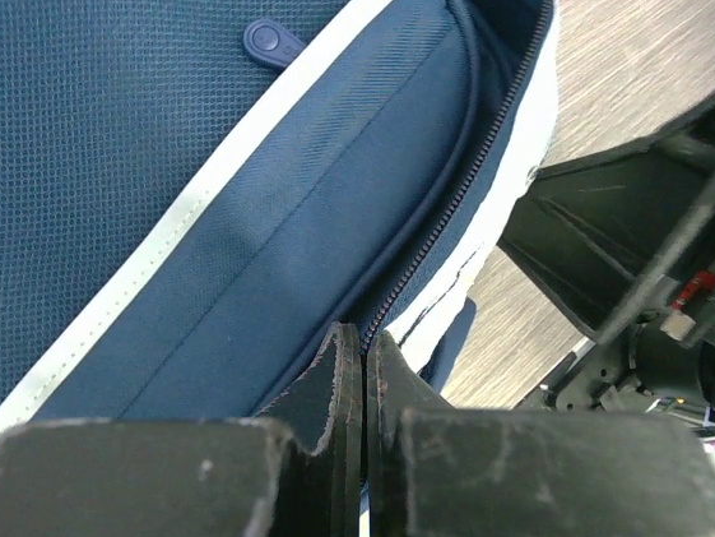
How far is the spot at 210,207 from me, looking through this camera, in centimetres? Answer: The range from the camera to the spot at 210,207 is 15.9 cm.
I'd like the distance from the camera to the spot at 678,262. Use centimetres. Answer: The depth at the spot at 678,262 is 16.5 cm.
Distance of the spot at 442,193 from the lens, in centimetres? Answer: The spot at 442,193 appears at a camera distance of 16.5 cm.
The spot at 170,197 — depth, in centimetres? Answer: From the viewpoint of this photo, the spot at 170,197 is 16.1 cm away.
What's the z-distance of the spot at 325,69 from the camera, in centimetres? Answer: Looking through the camera, the spot at 325,69 is about 16.5 cm away.
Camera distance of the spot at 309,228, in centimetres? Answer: In camera coordinates, the spot at 309,228 has a depth of 16.5 cm.
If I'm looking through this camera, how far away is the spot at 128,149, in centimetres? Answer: From the viewpoint of this photo, the spot at 128,149 is 15.9 cm away.
